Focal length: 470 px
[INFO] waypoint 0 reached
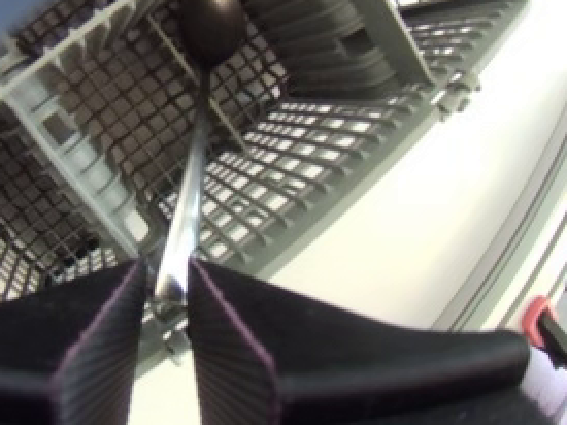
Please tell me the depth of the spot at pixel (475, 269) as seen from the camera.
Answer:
It's 13.0 in away.
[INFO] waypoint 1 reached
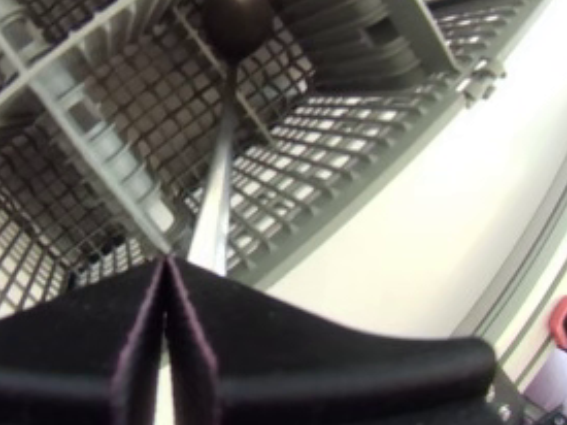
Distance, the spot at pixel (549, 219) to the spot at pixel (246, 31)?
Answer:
10.6 in
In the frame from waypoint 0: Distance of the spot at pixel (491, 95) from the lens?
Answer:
Its depth is about 11.8 in.
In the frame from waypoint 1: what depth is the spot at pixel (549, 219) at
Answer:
The spot at pixel (549, 219) sits about 12.3 in away.
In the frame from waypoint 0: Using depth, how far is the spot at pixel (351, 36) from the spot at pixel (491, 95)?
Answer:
Roughly 6.8 in in a straight line.
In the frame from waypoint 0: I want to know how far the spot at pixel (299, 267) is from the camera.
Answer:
About 10.4 in from the camera.
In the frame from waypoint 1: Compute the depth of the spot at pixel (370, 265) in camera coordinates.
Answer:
That's 10.8 in.
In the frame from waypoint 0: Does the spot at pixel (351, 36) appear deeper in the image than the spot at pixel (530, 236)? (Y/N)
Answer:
N
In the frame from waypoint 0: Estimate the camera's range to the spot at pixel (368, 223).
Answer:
10.9 in from the camera.
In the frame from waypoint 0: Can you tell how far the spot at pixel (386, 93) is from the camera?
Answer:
The spot at pixel (386, 93) sits about 6.7 in away.
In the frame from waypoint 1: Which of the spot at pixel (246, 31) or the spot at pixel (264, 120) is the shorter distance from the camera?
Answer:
The spot at pixel (246, 31), by the look of it.
